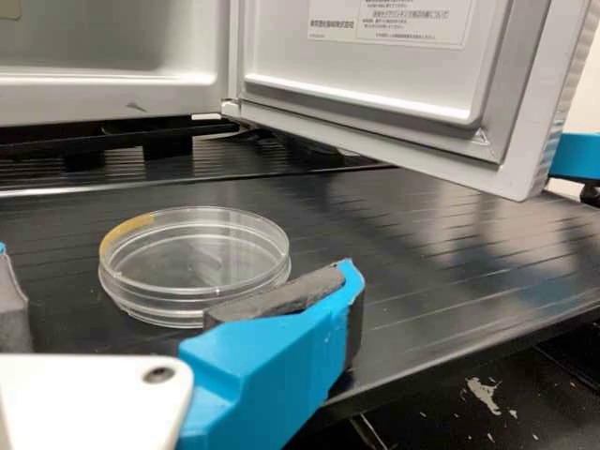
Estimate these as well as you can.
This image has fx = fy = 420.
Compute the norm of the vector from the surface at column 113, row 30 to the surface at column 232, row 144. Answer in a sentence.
Measured point to point, the surface at column 113, row 30 and the surface at column 232, row 144 are 9.3 inches apart.
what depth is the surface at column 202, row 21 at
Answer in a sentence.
The surface at column 202, row 21 sits 17.7 inches from the camera.
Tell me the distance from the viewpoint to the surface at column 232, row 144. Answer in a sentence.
The distance from the camera to the surface at column 232, row 144 is 20.0 inches.
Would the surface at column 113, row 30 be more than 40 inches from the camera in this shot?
nope
